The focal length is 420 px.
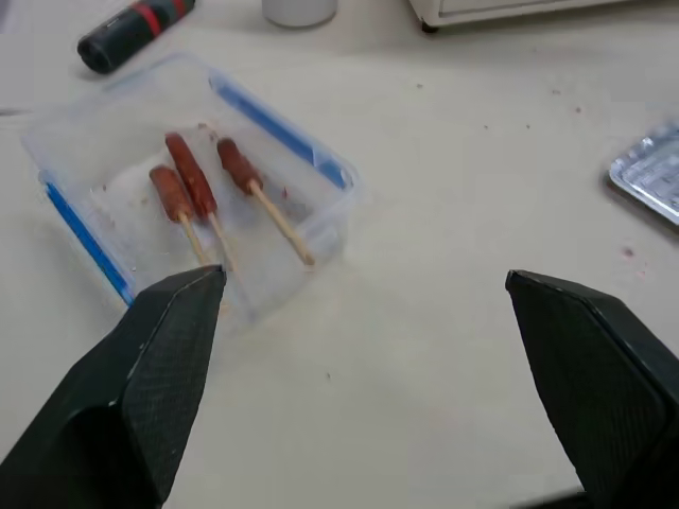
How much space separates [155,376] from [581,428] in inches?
2.82

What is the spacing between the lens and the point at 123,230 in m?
0.282

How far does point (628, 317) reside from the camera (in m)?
0.069

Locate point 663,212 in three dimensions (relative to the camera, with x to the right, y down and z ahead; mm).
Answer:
(220, -28, 278)

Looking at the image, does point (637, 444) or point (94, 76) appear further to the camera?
point (94, 76)

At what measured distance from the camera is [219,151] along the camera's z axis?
294 mm

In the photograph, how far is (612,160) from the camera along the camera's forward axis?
12.16 inches

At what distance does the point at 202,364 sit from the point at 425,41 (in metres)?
0.403

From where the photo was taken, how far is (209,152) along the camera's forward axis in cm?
31.9

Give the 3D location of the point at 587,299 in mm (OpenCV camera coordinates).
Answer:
(44, 8, 73)

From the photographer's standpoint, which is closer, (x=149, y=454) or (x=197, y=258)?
(x=149, y=454)

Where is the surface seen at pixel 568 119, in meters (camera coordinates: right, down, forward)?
(0.186, -0.109, 0.335)

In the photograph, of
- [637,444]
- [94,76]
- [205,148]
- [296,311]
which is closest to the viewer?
[637,444]

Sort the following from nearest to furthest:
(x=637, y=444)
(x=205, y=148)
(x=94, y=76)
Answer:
1. (x=637, y=444)
2. (x=205, y=148)
3. (x=94, y=76)

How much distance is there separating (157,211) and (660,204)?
13.63 inches

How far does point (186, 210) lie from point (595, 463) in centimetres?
25.0

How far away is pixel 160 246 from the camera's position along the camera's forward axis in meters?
0.274

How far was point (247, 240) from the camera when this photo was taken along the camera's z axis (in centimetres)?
27.4

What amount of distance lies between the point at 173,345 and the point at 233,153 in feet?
0.774

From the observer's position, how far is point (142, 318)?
0.225 feet

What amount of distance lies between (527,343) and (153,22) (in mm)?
467

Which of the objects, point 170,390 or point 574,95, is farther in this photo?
point 574,95

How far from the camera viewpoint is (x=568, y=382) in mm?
76
